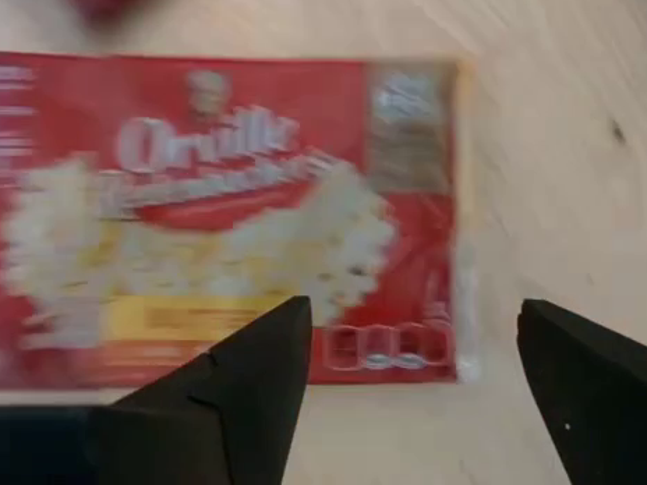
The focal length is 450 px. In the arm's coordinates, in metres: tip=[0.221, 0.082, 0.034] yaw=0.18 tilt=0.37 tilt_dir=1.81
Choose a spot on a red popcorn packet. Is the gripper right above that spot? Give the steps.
Red popcorn packet: at (200, 222)
Where the gripper would land: (407, 300)
Error right in the image ≈ -0.060 m
Error up in the image ≈ 0.022 m
Image right, in the arm's axes = (cos(yaw), sin(yaw)) = (cos(0.18), sin(0.18)) = (0.984, 0.179)
Image up, in the arm's axes = (-sin(yaw), cos(yaw)) = (-0.179, 0.984)
Move = error right × image right + error up × image up = -0.060 × (0.984, 0.179) + 0.022 × (-0.179, 0.984) = (-0.063, 0.011) m
New position = tip + move = (0.221, 0.082) + (-0.063, 0.011) = (0.158, 0.093) m
Length of the move = √((-0.063)² + 0.011²) = 0.064 m
Lined up (within 0.02 m)? 0.064 ≥ 0.02, so no
